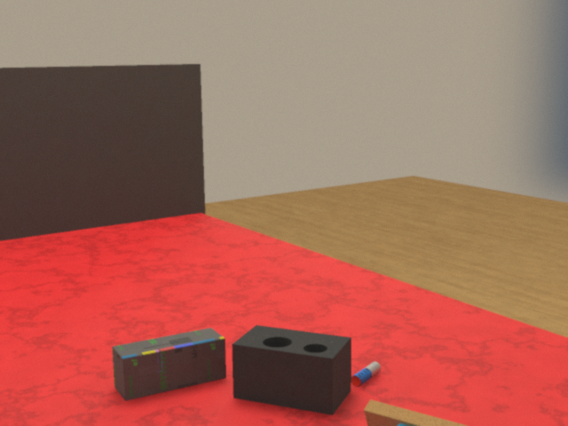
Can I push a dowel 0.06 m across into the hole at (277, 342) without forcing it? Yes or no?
no
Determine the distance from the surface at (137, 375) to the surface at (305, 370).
about 0.20 m
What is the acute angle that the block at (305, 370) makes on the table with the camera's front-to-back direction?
about 68 deg
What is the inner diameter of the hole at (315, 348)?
about 0.03 m
